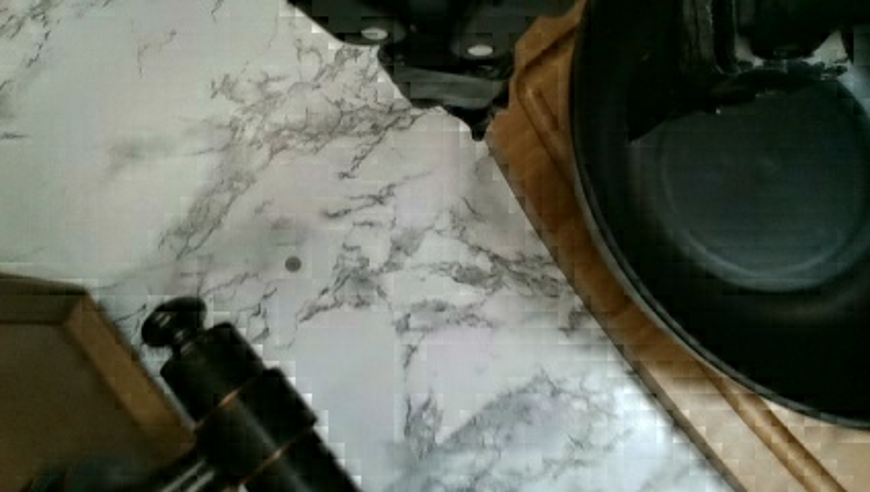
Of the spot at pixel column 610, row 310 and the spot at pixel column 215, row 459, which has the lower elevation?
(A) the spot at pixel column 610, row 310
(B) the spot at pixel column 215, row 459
A

